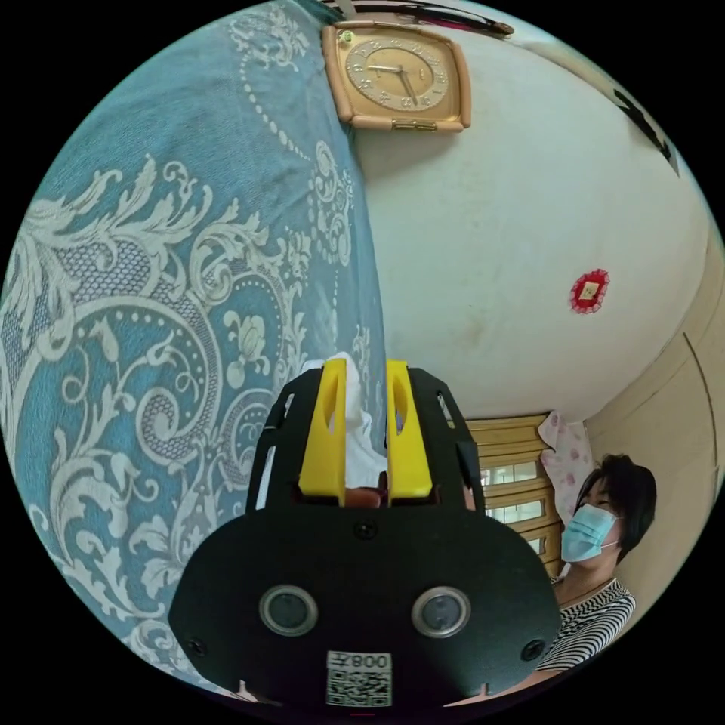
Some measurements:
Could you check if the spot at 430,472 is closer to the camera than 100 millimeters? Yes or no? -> Yes.
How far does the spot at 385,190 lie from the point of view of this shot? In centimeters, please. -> Around 53.6 centimeters.
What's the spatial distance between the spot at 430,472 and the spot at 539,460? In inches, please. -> Around 92.3 inches.
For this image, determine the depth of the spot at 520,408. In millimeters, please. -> Around 1708 millimeters.
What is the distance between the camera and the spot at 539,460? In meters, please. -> Around 1.506 meters.
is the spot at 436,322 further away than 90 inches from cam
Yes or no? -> No.
